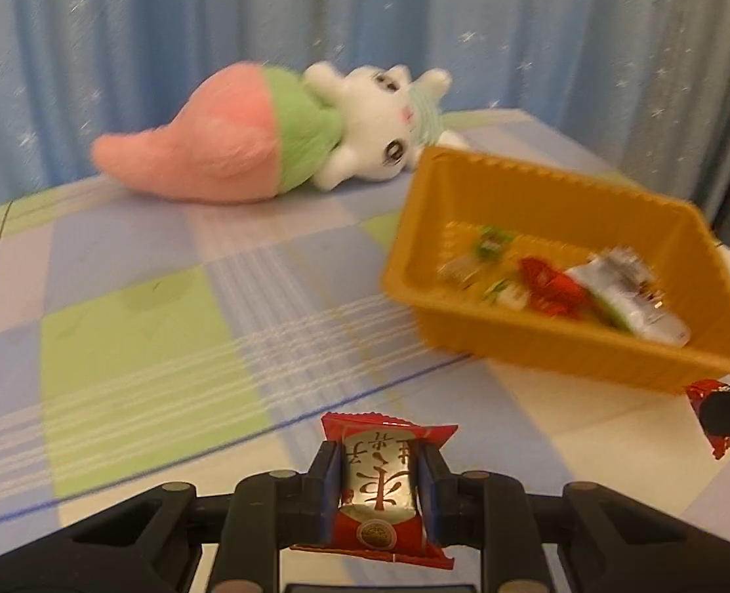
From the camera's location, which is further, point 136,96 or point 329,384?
point 136,96

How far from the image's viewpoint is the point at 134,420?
286 millimetres

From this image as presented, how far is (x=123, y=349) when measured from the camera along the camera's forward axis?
13.04 inches

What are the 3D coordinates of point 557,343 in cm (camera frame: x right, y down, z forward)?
(12.2, 2.8, 29.4)

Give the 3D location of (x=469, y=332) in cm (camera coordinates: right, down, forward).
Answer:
(6.7, 2.3, 31.0)

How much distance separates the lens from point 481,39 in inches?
27.30

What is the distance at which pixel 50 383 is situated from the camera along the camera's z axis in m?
0.303

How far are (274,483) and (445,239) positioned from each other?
361mm

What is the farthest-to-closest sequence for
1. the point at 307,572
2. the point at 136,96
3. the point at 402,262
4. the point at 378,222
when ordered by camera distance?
the point at 136,96
the point at 378,222
the point at 402,262
the point at 307,572

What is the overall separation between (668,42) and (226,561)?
136.1 cm

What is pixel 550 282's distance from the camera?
350 mm

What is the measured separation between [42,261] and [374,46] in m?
0.566

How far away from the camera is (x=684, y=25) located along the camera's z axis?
0.906 metres

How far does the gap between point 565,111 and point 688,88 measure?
46.5cm

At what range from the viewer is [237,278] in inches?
15.51

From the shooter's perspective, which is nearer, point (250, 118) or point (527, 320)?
point (527, 320)

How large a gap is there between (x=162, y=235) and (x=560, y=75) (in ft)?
2.727

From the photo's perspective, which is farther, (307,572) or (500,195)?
(500,195)

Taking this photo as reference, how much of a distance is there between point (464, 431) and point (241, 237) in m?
0.264

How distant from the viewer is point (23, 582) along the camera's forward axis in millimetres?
50

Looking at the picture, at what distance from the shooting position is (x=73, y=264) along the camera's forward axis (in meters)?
0.406

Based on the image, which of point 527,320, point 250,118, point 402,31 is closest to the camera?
point 527,320

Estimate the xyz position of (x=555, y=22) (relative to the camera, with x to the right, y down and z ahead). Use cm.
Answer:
(35.7, -53.4, 78.6)
